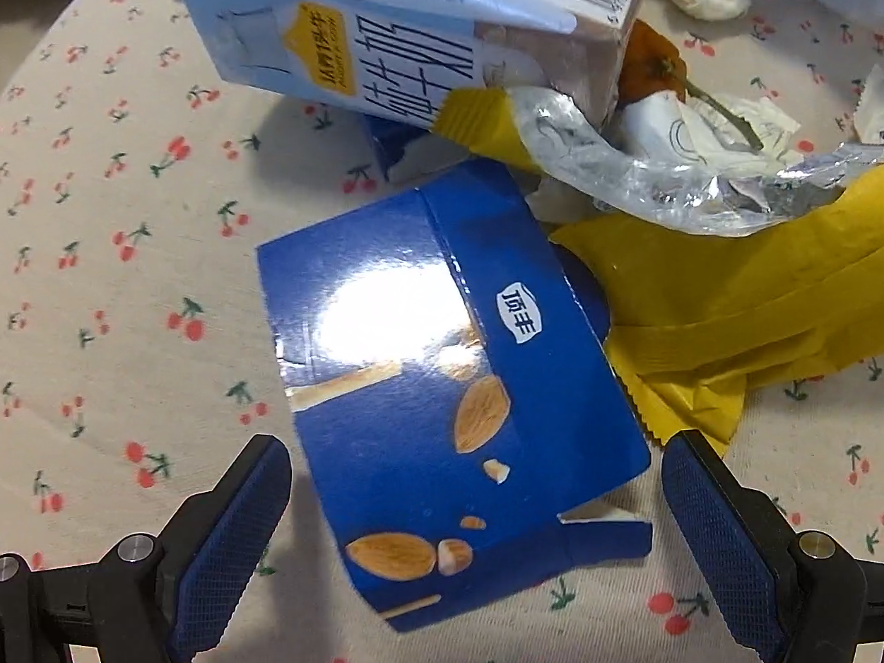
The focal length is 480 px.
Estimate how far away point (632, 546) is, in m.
0.104
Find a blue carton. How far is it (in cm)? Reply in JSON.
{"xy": [468, 425], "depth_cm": 10.3}
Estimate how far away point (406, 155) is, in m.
0.143
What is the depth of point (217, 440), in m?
0.119
